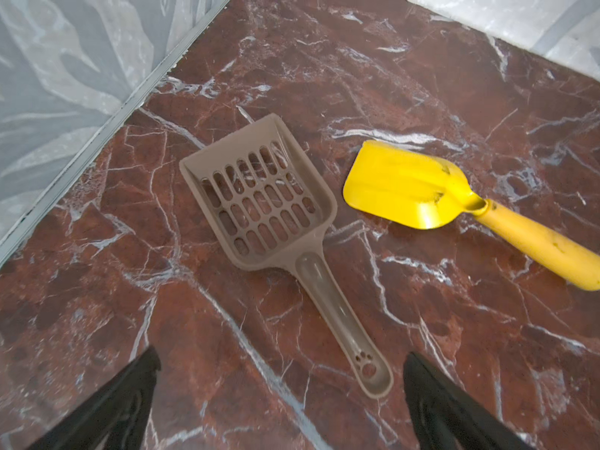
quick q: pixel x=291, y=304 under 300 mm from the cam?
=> Yes.
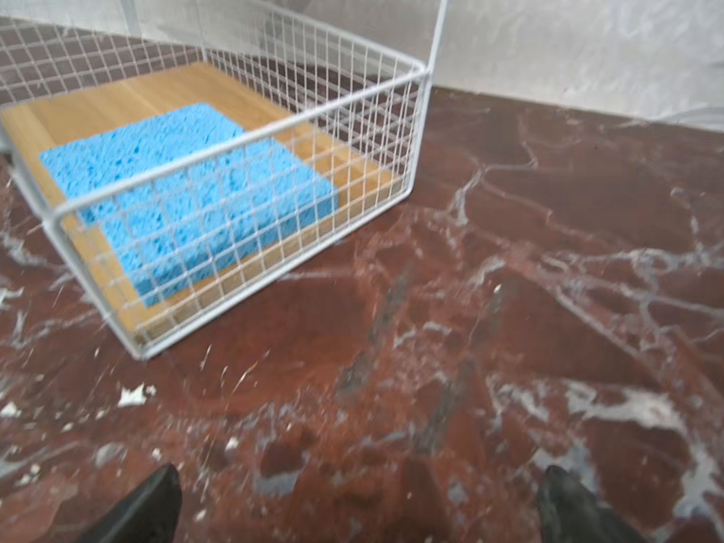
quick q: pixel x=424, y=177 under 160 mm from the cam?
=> No.
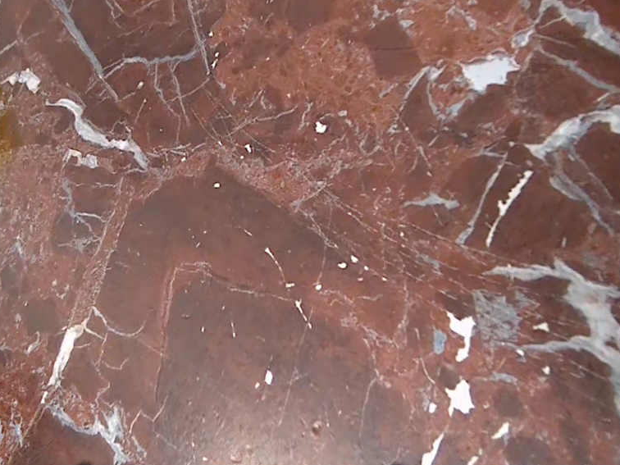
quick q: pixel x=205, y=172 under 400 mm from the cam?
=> Yes.
